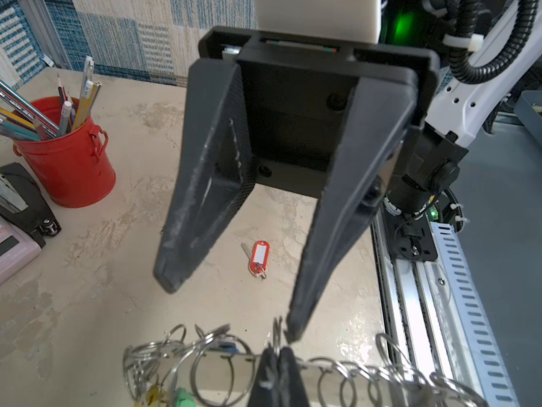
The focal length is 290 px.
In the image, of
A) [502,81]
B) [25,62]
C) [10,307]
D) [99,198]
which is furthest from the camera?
[25,62]

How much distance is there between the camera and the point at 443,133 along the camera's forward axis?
0.355m

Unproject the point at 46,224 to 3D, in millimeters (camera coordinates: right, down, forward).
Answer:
(-290, 26, 379)

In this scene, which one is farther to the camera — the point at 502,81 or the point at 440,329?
the point at 440,329

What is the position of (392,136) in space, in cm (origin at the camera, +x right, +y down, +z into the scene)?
(3.9, -2.1, 9.2)

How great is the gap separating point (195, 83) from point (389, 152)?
75 mm

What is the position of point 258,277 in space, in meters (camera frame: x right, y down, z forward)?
(-0.017, 0.091, 0.387)

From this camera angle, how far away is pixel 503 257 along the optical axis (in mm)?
439

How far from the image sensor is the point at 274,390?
0.248 feet

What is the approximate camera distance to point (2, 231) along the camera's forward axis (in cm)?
37.7

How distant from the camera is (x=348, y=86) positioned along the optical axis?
0.106 metres

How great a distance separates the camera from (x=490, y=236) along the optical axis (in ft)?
1.517

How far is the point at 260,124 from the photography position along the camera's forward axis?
0.452 feet

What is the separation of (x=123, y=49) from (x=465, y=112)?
0.711m

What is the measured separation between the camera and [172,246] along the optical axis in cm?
9.2

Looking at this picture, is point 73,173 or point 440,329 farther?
point 73,173

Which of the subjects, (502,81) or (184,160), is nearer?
(184,160)

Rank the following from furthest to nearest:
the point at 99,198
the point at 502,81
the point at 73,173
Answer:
the point at 99,198
the point at 73,173
the point at 502,81

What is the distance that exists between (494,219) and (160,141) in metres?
0.604

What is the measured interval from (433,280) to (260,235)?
0.832ft

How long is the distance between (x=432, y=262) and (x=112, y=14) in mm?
770

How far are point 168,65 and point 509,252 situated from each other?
0.766m

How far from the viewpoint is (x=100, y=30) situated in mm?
645
